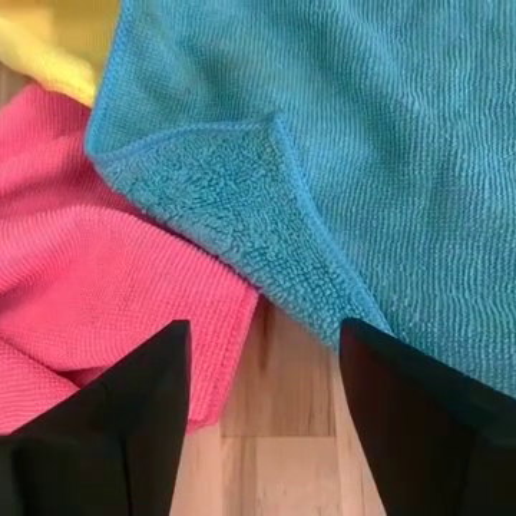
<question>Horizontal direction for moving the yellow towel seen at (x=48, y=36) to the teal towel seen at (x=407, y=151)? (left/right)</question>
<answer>Right.</answer>
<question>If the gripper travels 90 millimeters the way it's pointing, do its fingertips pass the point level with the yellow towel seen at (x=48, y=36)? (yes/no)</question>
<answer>No.</answer>
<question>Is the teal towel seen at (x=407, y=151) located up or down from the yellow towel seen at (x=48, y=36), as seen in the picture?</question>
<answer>Down.</answer>
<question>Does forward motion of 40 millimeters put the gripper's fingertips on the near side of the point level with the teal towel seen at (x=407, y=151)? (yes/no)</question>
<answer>Yes.</answer>
